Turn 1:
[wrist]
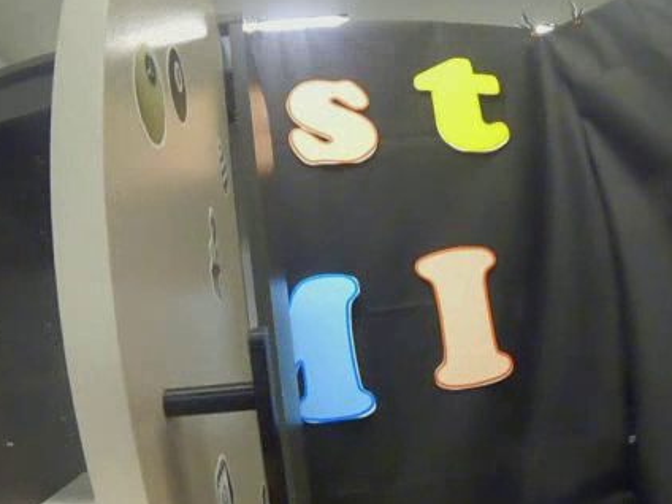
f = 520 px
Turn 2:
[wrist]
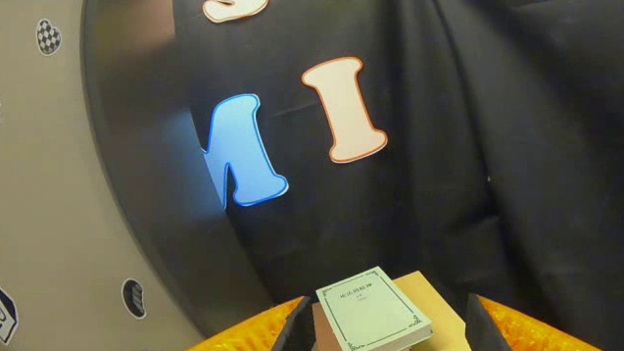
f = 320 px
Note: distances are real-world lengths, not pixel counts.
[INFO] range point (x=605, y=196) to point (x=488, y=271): 358 mm
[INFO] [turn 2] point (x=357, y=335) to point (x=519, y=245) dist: 434 mm
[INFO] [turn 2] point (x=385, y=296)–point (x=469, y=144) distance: 418 mm
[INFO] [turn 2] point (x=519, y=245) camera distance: 561 mm
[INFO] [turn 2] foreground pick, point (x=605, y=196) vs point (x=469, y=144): Point (x=605, y=196)
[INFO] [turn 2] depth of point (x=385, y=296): 465 mm
